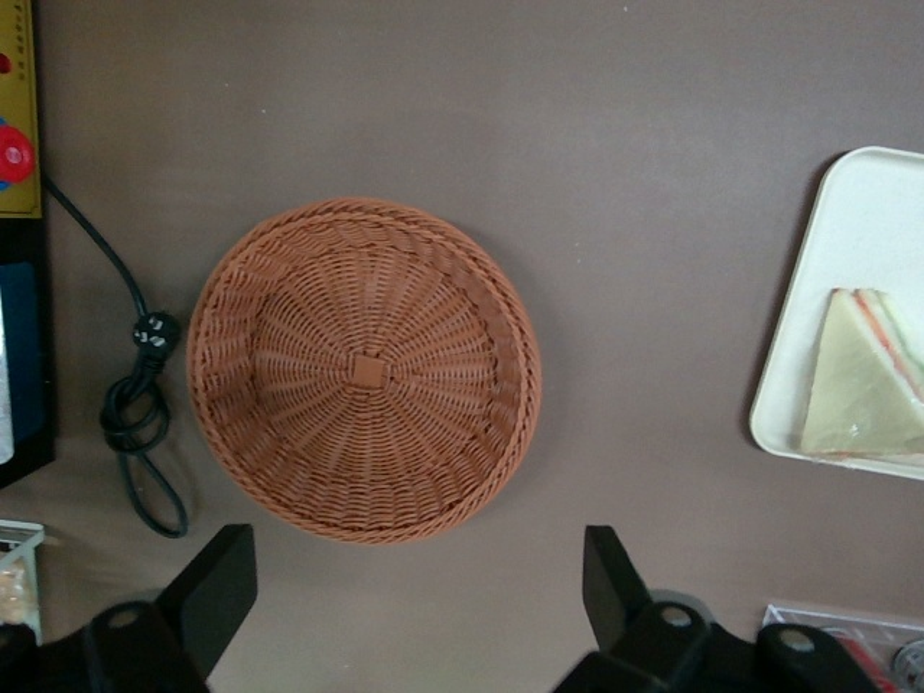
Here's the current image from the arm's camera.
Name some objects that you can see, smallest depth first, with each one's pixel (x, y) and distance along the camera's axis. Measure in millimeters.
white tray: [865, 228], 460 mm
triangular sandwich: [866, 399], 472 mm
round wicker basket: [363, 370], 493 mm

